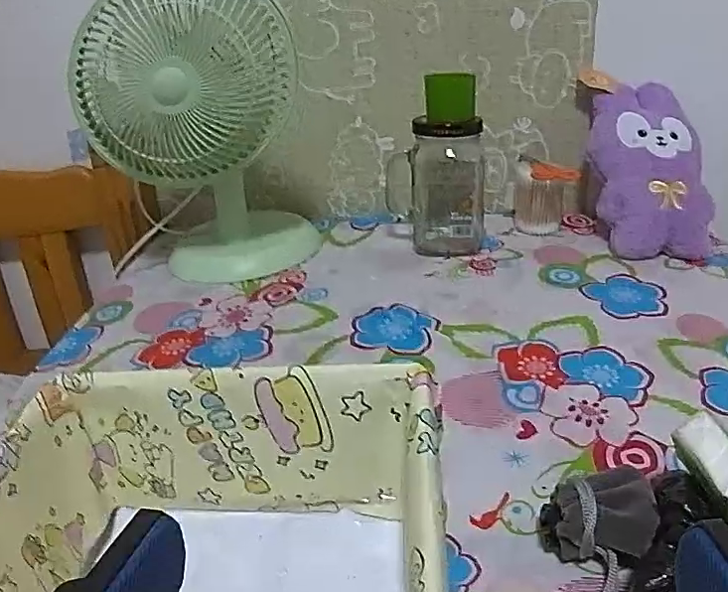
[request] What depth does the camera see the green desk fan @ (182, 117) at (inches)?
[reply] Approximately 20.1 in.
[request] Checking: how far is the spot at pixel (432, 474) from the patterned board @ (448, 45) (inches)?
[reply] Approximately 23.5 in.
[request] From the camera's point of view, how much farther is the green lid @ (450, 95) than the spot at pixel (101, 8) (inches)?
[reply] Approximately 4.3 in.
[request] Let me check the distance from the green lid @ (450, 95) to the floral worktop @ (520, 303). [inches]
[reply] Approximately 8.6 in.
[request] What depth does the camera see the patterned board @ (448, 45) at (inches)?
[reply] Approximately 26.8 in.
[request] Who is nearer to the camera, the floral worktop @ (520, 303) or the spot at pixel (361, 521)?
[reply] The spot at pixel (361, 521).
